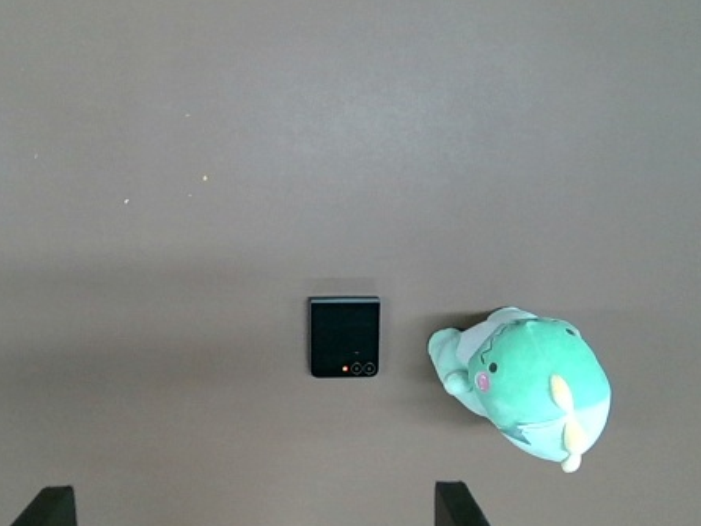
How far is it from the fingertips to the green-and-white plush toy at 524,369, in centimetres? Leave out the unit.
35.0
